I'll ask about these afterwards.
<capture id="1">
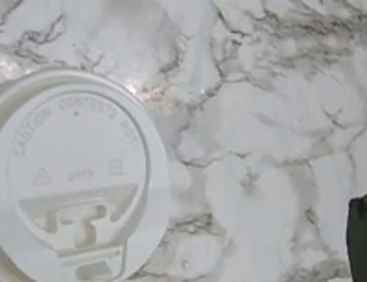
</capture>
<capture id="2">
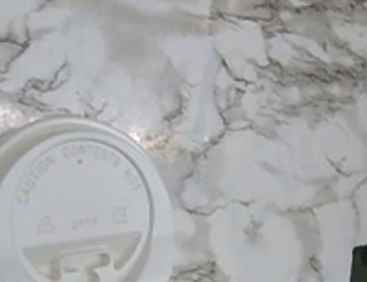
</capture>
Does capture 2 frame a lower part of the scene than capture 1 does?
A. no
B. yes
A

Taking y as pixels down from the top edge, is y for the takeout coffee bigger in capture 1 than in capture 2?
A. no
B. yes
A

